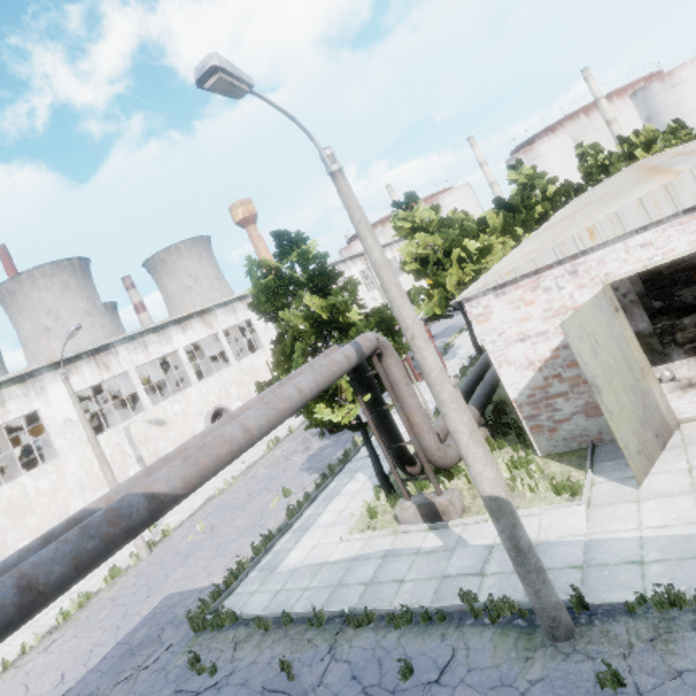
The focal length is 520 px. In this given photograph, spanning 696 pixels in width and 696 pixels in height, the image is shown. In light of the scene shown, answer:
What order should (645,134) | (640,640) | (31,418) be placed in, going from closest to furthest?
(640,640) → (31,418) → (645,134)

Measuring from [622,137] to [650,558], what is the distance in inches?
3294

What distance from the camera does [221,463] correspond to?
8.55 metres

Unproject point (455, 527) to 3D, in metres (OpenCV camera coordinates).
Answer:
(2.63, 4.48, 14.10)

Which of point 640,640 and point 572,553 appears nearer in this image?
point 640,640

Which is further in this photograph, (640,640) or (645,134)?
(645,134)

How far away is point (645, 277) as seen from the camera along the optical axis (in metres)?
28.7

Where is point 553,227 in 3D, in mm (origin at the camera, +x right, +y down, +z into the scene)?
(8495, -5146, 22188)

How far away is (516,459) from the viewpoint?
15436 millimetres

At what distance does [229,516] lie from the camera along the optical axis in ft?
75.5

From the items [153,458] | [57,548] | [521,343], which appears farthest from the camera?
[153,458]

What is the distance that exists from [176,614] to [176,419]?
1653 cm

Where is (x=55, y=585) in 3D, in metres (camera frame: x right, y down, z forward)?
(-3.41, 2.73, 6.00)

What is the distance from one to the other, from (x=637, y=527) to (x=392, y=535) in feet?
20.2

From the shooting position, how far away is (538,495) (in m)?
13.8

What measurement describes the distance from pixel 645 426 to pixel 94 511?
11.8m

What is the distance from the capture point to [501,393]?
22.5 metres

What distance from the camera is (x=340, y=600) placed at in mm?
13197

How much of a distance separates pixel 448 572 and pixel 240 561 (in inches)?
286

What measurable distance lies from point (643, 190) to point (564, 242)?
242cm

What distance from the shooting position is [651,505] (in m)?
11.6

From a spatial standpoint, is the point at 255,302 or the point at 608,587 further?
the point at 255,302

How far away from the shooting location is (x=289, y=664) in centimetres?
1143
